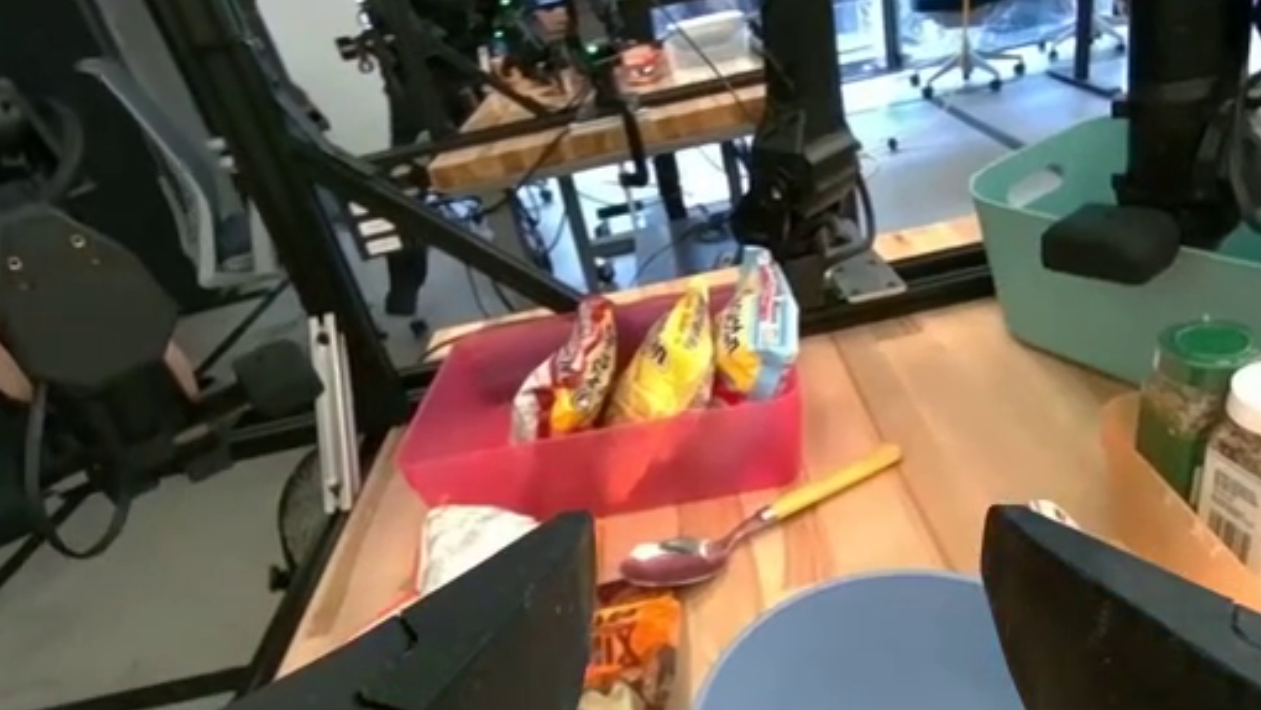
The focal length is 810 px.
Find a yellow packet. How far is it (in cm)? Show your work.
Pixel: (666, 382)
Edge pixels: (641, 343), (710, 387)
Size in pixels = √((710 - 641)² + (387 - 343)²) = 82 px
Physical size ≈ 5.3 cm
Depth = focal length × physical size / size in pixels = 810 × 5.3 / 82 = 52.4 cm
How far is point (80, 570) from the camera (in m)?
2.118
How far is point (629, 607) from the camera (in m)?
0.414
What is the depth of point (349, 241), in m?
0.610
